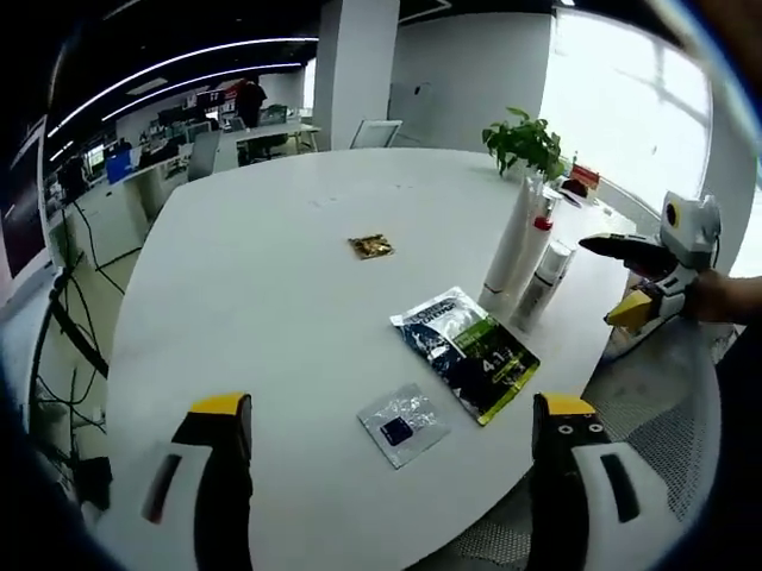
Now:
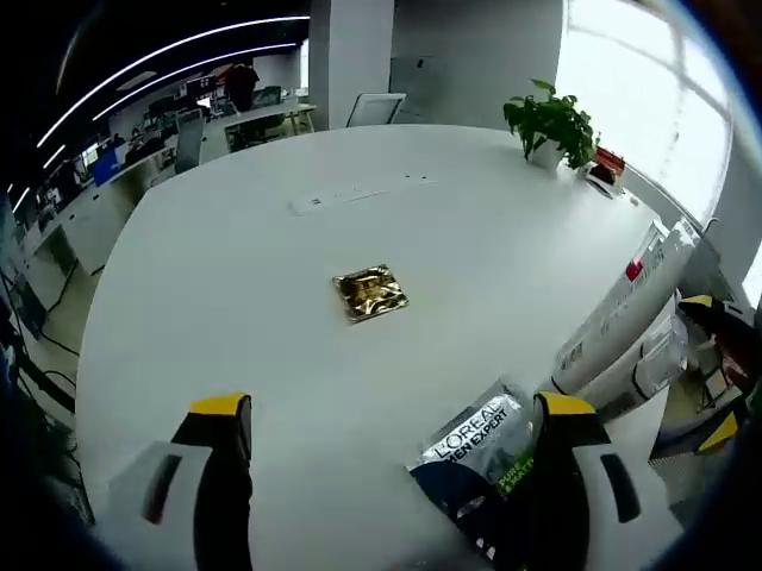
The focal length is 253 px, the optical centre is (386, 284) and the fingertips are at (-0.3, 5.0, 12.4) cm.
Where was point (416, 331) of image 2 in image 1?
[401, 265]
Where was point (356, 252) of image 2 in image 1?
[360, 227]
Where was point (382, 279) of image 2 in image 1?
[380, 240]
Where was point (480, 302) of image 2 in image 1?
[444, 255]
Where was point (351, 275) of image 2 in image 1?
[359, 238]
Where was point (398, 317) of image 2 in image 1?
[390, 259]
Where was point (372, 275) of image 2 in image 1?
[373, 238]
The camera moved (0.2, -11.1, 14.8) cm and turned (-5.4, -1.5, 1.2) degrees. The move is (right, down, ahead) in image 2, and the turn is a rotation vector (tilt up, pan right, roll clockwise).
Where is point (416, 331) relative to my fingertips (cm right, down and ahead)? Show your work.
Same point in image 1: (401, 265)
Lens distortion: small
With the camera's turn undone = (401, 265) rotated by (5.4, 1.5, -1.2) degrees = (407, 240)
Disparity in y = 240 - 331 = -91 px
Pixels from centre = 240 - 284 = -44 px
Depth = (focal length * move down - pixels from centre * move ahead) / disparity = (253 * (-11.1) - (-44) * 14.8) / (-91) = (-2808.3 - (-651.2)) / (-91) = -2157.1 / (-91) = 23.7 cm
Right of the camera = (x - centre x) * depth / focal length = (416 - 386) * 23.7 / 253 = 2.8 cm
Down from the camera = (y - centre y) * depth / focal length = (331 - 284) * 23.7 / 253 = 4.4 cm
Offset = (right, down, depth) - fingertips = (2.8, 4.4, 23.7) - (-0.3, 5.0, 12.4) = (3.1, -0.6, 11.3) cm
Would the fingertips close on that exact spot? no
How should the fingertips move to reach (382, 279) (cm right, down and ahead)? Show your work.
Same point in image 1: (380, 240)
Lens distortion: small
With the camera's turn undone = (380, 240) rotated by (5.4, 1.5, -1.2) degrees = (385, 215)
Disparity in y = 215 - 279 = -64 px
Pixels from centre = 215 - 284 = -69 px
Depth = (focal length * move down - pixels from centre * move ahead) / disparity = (253 * (-11.1) - (-69) * 14.8) / (-64) = (-2808.3 - (-1021.2)) / (-64) = -1787.1 / (-64) = 27.9 cm
Right of the camera = (x - centre x) * depth / focal length = (382 - 386) * 27.9 / 253 = -0.4 cm
Down from the camera = (y - centre y) * depth / focal length = (279 - 284) * 27.9 / 253 = -0.6 cm
Offset = (right, down, depth) - fingertips = (-0.4, -0.6, 27.9) - (-0.3, 5.0, 12.4) = (-0.1, -5.6, 15.5) cm
Would the fingertips close on that exact spot? no
